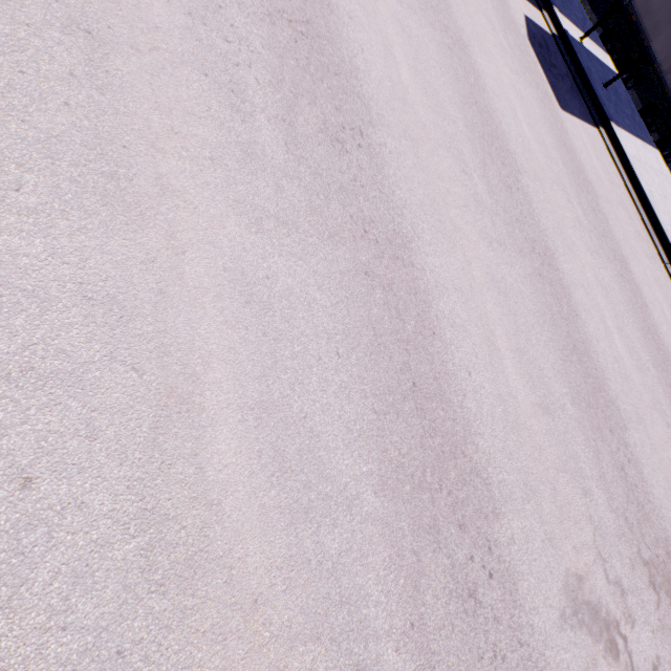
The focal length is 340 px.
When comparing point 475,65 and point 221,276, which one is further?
point 475,65

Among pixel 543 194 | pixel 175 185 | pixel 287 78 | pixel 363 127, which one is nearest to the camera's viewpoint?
pixel 175 185

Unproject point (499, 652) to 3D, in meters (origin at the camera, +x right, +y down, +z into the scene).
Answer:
(1.49, 2.88, 3.05)

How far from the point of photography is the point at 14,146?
2.33 meters

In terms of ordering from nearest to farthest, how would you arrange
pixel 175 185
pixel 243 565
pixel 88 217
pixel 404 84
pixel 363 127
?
pixel 243 565
pixel 88 217
pixel 175 185
pixel 363 127
pixel 404 84

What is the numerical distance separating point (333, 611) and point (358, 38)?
703 cm

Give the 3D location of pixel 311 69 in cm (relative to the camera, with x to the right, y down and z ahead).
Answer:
(-30, -338, 427)

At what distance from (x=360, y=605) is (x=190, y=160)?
393 centimetres

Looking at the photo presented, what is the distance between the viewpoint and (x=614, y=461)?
5.08 m

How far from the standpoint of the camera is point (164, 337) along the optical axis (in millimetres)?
2436

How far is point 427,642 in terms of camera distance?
273 centimetres

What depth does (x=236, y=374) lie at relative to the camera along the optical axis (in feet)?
8.58

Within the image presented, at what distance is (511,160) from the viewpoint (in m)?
6.57

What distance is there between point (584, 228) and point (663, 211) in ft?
20.4

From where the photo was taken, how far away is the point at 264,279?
3000mm

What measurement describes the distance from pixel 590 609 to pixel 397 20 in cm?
914

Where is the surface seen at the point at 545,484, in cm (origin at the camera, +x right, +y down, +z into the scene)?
(257, 182, 410)

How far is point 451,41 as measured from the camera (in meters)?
6.89

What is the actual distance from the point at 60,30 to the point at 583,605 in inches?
298

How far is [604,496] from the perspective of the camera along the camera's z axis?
4656 mm

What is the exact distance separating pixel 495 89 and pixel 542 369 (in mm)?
6375

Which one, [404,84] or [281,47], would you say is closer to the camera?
[281,47]

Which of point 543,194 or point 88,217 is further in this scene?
point 543,194
